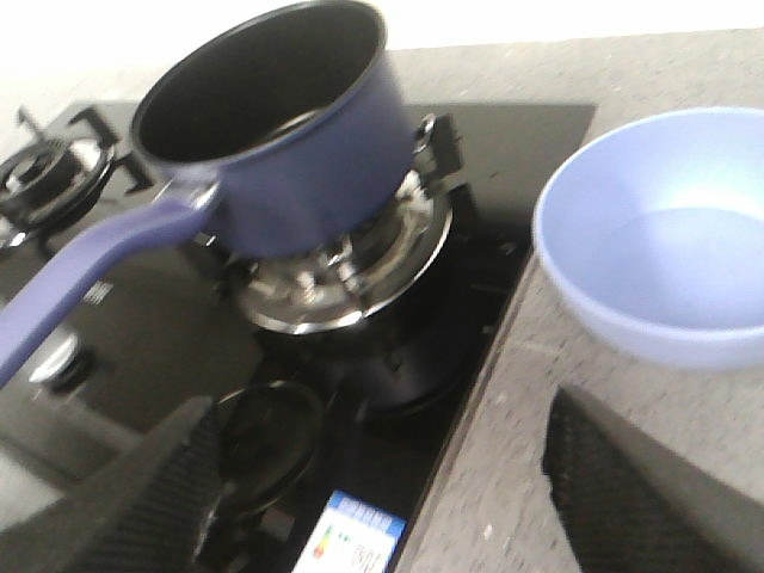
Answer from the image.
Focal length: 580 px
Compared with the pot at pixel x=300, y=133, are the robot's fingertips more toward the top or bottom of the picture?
The robot's fingertips are nearer the bottom of the picture than the pot at pixel x=300, y=133.
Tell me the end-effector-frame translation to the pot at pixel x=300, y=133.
Move the gripper 1.6 inches to the left, 1.4 inches up and 7.9 inches forward.
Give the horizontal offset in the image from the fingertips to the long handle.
5.3 inches to the left to line up with the long handle.
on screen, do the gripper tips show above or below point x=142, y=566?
In the image, the gripper tips are above point x=142, y=566.
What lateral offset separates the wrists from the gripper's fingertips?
It's 1.3 inches to the right.
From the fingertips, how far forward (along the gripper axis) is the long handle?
Still 6.0 inches.
